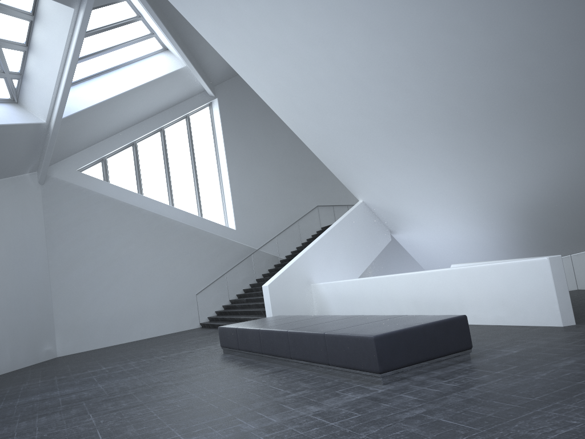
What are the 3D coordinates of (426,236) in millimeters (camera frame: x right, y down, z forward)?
(4719, 614, 17845)

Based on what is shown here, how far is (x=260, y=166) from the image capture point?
23141mm

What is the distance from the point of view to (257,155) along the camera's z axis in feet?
75.9

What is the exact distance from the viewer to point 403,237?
1941 centimetres

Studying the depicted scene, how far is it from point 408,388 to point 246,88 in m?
19.9

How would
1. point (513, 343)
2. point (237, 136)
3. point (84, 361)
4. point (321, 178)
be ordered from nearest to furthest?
point (513, 343)
point (84, 361)
point (237, 136)
point (321, 178)

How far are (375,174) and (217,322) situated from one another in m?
7.83

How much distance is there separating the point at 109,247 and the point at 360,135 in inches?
383

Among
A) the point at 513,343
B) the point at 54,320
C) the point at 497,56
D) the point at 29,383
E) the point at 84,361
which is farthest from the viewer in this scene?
the point at 54,320

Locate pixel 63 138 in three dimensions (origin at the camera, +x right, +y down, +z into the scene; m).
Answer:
(-7.40, -2.63, 16.34)

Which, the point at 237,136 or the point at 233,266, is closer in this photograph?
the point at 233,266

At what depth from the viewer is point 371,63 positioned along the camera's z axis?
10427 millimetres

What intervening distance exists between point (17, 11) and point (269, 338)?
10.4m

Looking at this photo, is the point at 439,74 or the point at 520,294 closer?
the point at 520,294

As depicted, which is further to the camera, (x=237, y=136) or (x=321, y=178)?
(x=321, y=178)

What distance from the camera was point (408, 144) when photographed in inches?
496

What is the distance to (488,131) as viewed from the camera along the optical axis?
10204 mm

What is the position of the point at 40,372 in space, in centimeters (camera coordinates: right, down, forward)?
(-611, 373, 1231)

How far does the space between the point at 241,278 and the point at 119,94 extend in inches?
343

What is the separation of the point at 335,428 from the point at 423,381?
64.3 inches

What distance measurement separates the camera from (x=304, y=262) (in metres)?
15.0

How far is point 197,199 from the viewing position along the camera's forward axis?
21.2 metres

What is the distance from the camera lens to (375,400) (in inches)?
205
